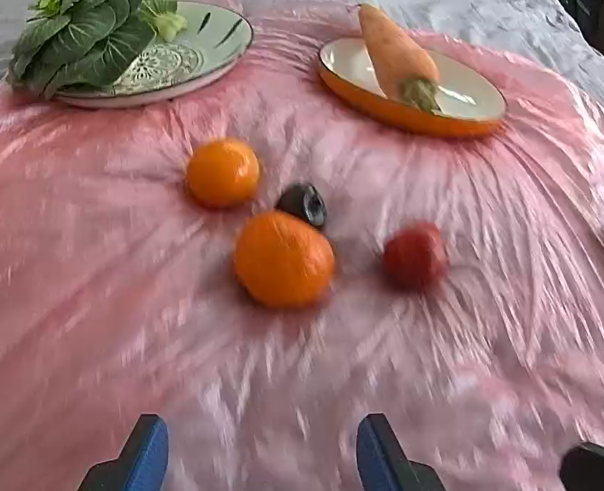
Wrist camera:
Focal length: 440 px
Relative to the camera, the point at (572, 190) is deeper than the point at (315, 454) by 14.4 centimetres.
Relative to the camera, the point at (463, 88) sits at a depth of 37.9 centimetres.
Looking through the camera, the point at (546, 15) is about 92.9 centimetres away.
